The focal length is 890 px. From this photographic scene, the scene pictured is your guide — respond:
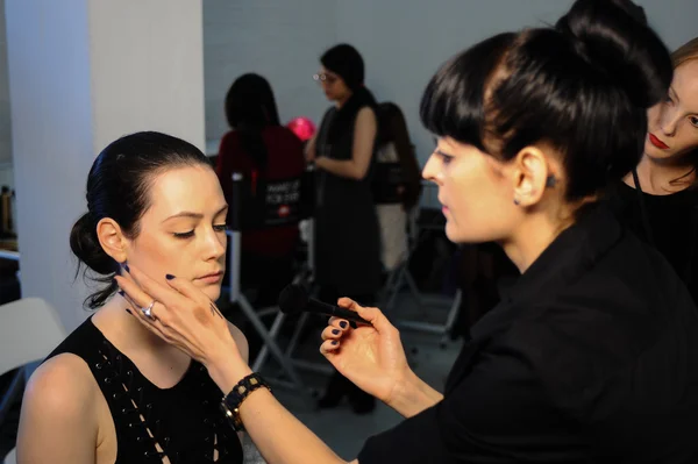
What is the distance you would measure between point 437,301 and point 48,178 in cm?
302

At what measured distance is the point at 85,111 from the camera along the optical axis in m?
1.90

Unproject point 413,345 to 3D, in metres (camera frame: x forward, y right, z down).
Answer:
(4.07, 0.29, 0.52)

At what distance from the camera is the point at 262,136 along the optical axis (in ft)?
10.4

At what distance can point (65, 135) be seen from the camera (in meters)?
1.96

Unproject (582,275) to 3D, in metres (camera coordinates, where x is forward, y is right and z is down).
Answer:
(0.88, 0.23, 0.04)

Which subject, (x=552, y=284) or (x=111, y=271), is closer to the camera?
(x=552, y=284)

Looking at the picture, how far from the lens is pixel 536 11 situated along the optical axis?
484cm

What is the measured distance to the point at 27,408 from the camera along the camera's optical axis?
49.0 inches

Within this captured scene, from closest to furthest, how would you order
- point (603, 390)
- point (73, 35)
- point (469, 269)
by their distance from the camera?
1. point (603, 390)
2. point (73, 35)
3. point (469, 269)

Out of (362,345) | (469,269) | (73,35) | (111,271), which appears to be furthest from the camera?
(469,269)

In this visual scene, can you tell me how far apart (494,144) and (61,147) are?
1.35m

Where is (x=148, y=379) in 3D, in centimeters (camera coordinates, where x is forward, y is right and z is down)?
(136, -31, 23)

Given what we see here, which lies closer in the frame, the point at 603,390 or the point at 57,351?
the point at 603,390

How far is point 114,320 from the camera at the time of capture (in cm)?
137

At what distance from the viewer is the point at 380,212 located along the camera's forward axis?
3.69 metres

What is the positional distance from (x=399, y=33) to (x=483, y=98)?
15.1 ft

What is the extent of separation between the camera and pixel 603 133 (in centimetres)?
86

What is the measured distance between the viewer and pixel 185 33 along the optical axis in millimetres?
2047

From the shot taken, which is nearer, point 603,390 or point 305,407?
point 603,390

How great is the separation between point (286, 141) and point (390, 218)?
0.70m

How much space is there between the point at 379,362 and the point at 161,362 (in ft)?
1.25

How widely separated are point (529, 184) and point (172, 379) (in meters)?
0.74
